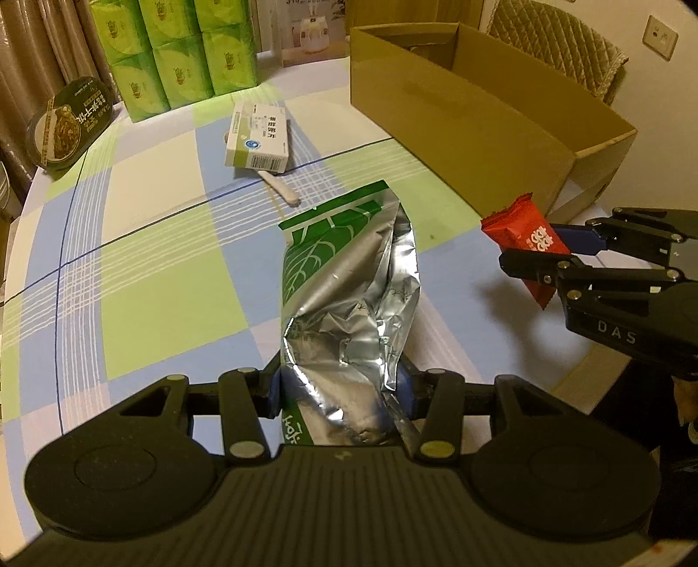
Could you tell me how far apart the spot at pixel (514, 317) and the spot at pixel (292, 229) really are?

approximately 21.3 cm

Of the spot at pixel (224, 50) and the spot at pixel (374, 259), which sits deeper in the scene?

the spot at pixel (224, 50)

How far back from the lens is the spot at pixel (271, 304)?

approximately 26.8 cm

What's the z-distance of the spot at pixel (292, 229) from the camera?

approximately 14.9 cm

I'd like the distance from the camera to the spot at pixel (130, 70).

approximately 36.4 cm

What distance is the spot at pixel (514, 317) from the camera at?

approximately 25.8 cm

Could you estimate how far the spot at pixel (85, 335) is from the camera?

approximately 24.5 cm

Determine the distance from the spot at pixel (224, 50) to the spot at pixel (130, 70).

approximately 16.3 cm

